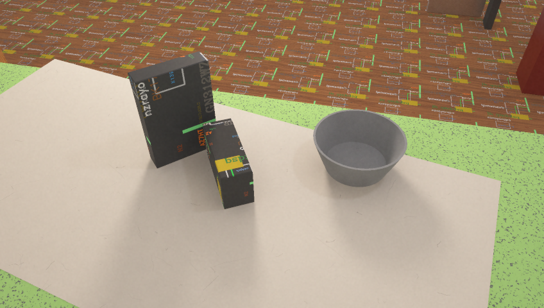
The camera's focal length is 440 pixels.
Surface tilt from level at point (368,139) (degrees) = 69
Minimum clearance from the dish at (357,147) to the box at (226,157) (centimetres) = 7.9
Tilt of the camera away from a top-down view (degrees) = 47
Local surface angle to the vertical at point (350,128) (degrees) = 21
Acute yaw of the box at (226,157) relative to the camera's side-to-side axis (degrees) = 72
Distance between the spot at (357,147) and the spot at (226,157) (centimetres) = 17.2
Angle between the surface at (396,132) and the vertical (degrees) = 21
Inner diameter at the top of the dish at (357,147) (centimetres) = 10.1
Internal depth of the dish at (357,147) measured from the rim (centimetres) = 3.8
